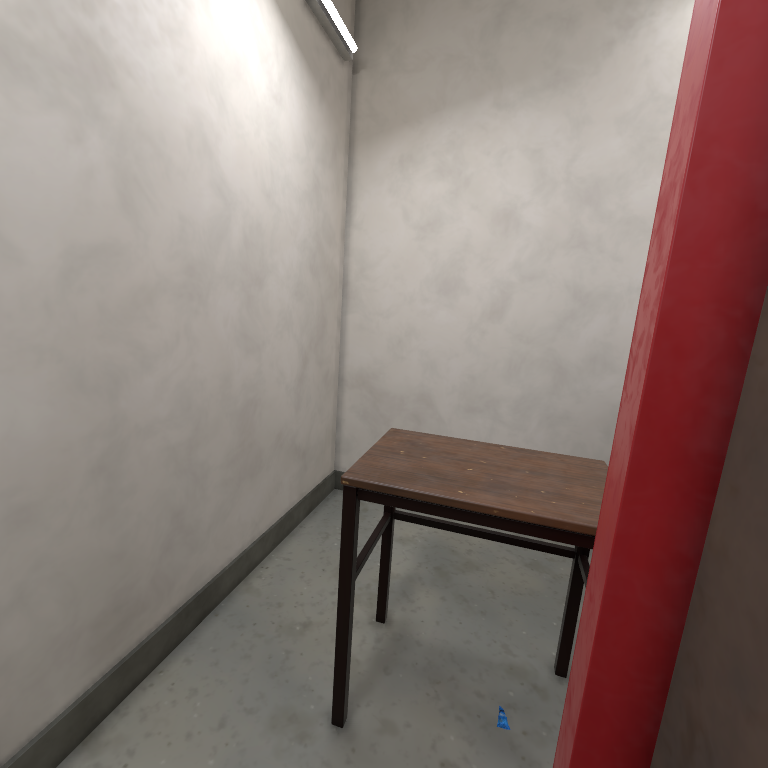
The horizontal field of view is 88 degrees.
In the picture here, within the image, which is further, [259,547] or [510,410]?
[510,410]

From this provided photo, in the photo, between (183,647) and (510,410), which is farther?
(510,410)

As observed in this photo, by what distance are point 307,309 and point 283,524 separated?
0.88m

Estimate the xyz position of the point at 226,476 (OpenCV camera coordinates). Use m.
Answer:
(-0.491, 0.288, 1.241)

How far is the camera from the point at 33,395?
2.291 ft

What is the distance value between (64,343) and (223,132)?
692 millimetres

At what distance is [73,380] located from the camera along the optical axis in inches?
29.95

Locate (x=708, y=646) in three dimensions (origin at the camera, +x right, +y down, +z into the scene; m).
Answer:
(0.263, 0.213, 0.323)

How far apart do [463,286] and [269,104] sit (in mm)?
979

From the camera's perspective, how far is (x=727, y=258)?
33.6cm

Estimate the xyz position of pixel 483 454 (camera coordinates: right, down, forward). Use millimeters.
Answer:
(245, 174, 981)

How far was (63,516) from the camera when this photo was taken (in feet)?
2.54

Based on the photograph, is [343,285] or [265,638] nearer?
[265,638]

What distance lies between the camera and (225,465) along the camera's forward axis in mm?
1230

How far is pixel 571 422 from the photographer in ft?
5.63

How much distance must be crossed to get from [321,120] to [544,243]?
1007 mm

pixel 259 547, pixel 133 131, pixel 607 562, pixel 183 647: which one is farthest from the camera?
pixel 259 547

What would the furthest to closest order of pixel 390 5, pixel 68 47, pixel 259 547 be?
pixel 390 5 → pixel 259 547 → pixel 68 47

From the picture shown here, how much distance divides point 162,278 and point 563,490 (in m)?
1.00

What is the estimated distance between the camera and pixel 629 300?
157.7 centimetres

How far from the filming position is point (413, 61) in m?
1.67

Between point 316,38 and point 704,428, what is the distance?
5.771 feet

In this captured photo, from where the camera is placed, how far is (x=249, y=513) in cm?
138.7
